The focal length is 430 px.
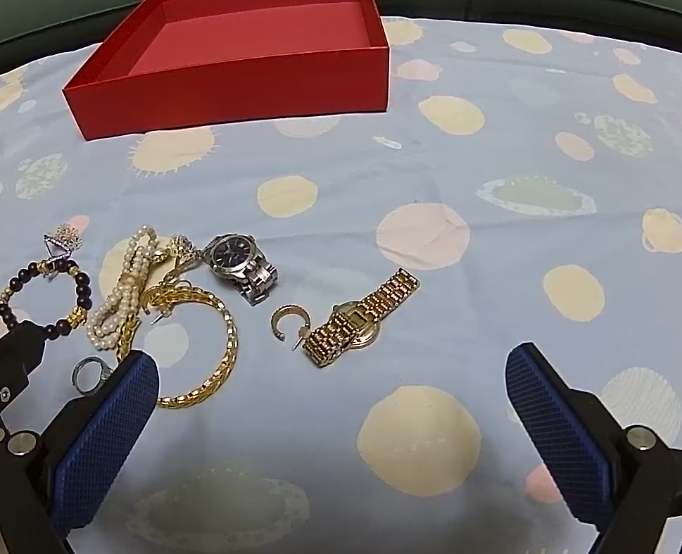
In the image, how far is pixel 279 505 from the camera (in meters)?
0.15

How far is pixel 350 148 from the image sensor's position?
264 millimetres

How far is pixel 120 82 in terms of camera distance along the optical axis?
0.25m

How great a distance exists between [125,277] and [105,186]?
0.10 meters

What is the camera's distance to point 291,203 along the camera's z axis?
23.9cm

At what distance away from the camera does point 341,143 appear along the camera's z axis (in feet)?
0.88

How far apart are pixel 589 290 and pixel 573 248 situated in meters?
0.03

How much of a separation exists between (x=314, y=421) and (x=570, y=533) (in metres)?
0.12

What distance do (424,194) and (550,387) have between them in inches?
6.48

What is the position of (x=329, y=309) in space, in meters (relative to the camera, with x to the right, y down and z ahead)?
(-0.005, 0.015, 0.199)

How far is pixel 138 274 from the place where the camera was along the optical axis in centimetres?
20.2

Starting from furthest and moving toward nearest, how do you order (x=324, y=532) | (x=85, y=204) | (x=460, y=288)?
(x=85, y=204), (x=460, y=288), (x=324, y=532)

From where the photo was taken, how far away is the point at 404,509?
14.6 cm

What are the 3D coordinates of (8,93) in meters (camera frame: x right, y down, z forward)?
(-0.386, -0.199, 0.357)

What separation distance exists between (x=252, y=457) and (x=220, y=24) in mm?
431

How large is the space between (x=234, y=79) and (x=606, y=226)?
252 mm

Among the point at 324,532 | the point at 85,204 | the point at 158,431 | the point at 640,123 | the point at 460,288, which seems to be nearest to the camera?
the point at 324,532

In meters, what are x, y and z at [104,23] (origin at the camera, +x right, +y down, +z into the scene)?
(-0.574, -0.594, 0.797)

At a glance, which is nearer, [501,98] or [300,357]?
[300,357]

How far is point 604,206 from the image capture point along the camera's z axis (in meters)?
0.23

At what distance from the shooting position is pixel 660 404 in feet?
0.51

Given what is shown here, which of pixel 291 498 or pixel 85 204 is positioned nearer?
pixel 291 498
